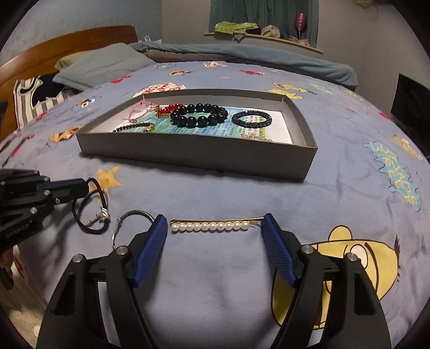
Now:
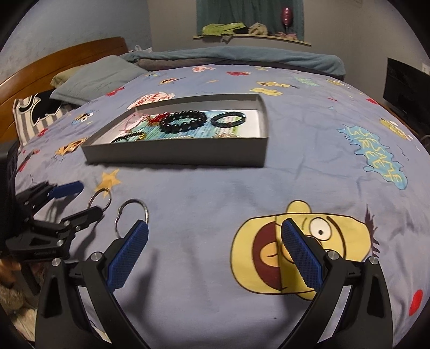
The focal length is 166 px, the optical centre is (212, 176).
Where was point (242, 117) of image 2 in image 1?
[267, 118]
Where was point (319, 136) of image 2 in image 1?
[348, 149]
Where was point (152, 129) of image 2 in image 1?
[161, 121]
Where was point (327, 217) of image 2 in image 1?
[365, 243]
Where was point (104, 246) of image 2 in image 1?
hidden
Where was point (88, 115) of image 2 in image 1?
[89, 100]
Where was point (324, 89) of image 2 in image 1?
[339, 98]
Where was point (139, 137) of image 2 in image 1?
[146, 129]
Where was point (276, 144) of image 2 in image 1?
hidden
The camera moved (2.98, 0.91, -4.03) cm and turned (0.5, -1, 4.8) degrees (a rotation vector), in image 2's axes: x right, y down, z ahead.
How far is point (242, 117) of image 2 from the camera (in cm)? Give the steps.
In image 1: (267, 118)
Lens distortion: too large to triangulate
Depth ≈ 27.8 cm
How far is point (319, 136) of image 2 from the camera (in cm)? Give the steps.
In image 1: (348, 149)
Lens distortion: too large to triangulate
Depth ≈ 22.1 cm
